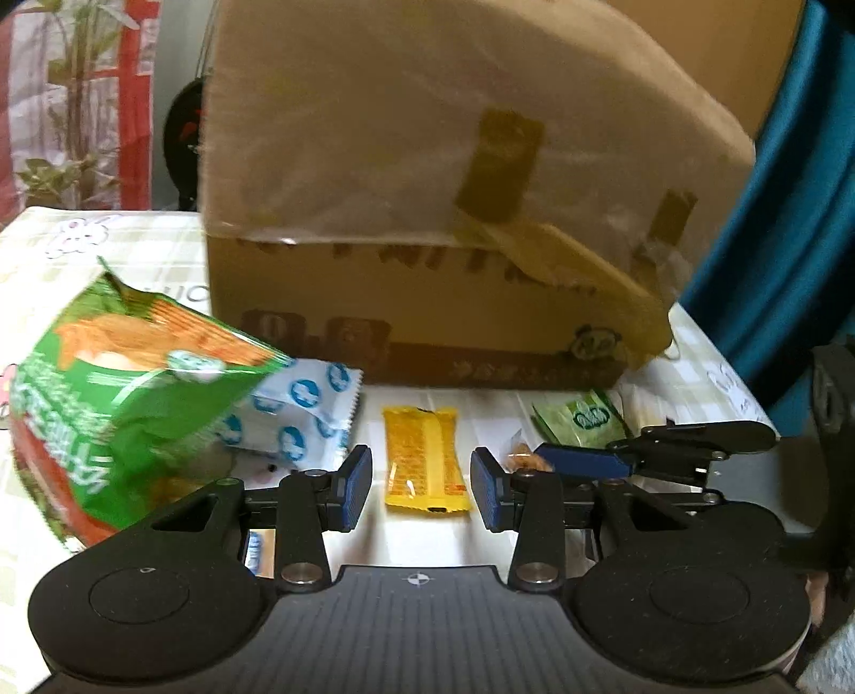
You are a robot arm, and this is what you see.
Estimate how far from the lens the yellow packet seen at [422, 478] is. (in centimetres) 20.3 centimetres
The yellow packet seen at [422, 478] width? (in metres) 0.038 metres
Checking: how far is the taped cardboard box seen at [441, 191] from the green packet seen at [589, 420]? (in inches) 7.7 inches
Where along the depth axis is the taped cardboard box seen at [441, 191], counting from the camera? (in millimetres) 164 millimetres
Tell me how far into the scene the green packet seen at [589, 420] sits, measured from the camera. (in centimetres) 27.0 centimetres
